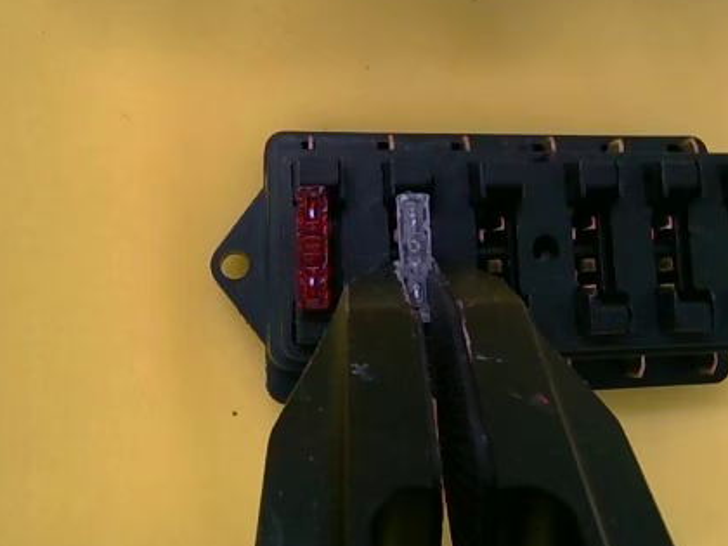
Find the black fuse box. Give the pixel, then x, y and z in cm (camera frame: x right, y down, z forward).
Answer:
(531,250), at (2.8, -0.4, 11.3)

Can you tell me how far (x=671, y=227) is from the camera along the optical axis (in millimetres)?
119

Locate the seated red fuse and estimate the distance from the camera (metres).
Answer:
(311,247), 0.105 metres

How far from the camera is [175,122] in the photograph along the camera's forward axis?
12.5cm

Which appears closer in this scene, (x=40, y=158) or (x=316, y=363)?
(x=316, y=363)

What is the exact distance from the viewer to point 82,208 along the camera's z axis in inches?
4.76

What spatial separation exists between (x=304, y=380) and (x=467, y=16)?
9.5cm

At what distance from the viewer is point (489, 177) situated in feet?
0.358

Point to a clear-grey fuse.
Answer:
[409, 233]

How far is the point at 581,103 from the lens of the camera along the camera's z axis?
0.455 feet

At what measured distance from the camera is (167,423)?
4.71 inches

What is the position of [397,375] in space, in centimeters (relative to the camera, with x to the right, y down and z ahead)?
(0.3, 1.0, 6.8)

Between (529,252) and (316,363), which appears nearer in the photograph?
(316,363)

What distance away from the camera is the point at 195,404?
12.1 centimetres

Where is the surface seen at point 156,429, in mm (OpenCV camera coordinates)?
(-36, 27, 119)

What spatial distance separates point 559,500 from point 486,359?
1.6 cm

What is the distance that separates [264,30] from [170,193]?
0.121ft

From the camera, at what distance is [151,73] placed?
0.410 feet

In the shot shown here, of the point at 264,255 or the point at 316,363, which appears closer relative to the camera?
the point at 316,363
